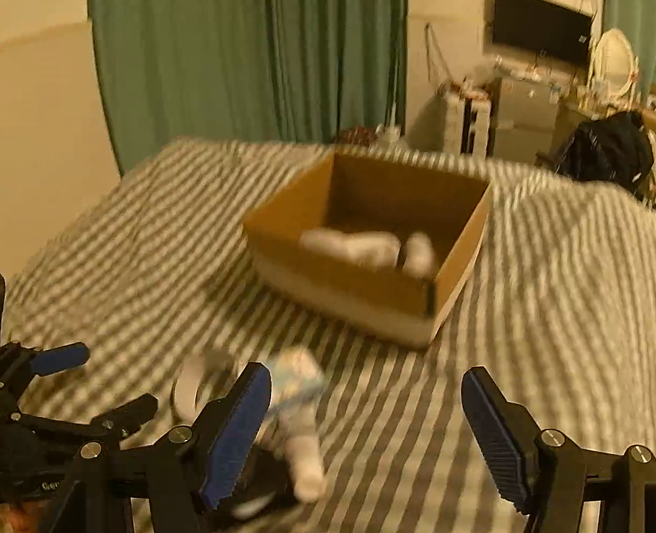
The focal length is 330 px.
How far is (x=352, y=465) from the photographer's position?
187mm

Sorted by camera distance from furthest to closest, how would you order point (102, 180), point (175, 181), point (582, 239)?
1. point (102, 180)
2. point (175, 181)
3. point (582, 239)

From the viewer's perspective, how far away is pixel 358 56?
2011mm

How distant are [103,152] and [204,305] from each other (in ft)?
2.497

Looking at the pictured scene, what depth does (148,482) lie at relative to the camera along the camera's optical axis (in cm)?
5.6

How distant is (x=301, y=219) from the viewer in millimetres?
430

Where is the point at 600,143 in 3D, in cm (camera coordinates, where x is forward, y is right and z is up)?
(94.8, 107.7, 52.5)

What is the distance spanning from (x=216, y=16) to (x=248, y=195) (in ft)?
4.609

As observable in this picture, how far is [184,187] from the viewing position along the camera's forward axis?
19.32 inches

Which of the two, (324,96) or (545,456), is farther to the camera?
(324,96)

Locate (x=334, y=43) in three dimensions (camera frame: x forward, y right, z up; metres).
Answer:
(1.951, -0.003, 1.548)

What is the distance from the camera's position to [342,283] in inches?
11.86

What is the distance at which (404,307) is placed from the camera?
27.6cm

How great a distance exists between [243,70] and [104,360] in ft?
6.242

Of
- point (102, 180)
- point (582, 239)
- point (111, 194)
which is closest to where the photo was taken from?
point (582, 239)

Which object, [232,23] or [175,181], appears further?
[232,23]

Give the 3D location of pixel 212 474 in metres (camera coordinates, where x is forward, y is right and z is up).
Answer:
(0.064, -0.029, -0.048)

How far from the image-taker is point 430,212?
412 millimetres

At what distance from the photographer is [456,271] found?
0.289m

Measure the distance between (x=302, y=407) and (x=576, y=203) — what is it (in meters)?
0.445

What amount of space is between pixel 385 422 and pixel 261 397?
15.0 cm

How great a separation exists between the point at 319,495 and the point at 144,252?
0.347m
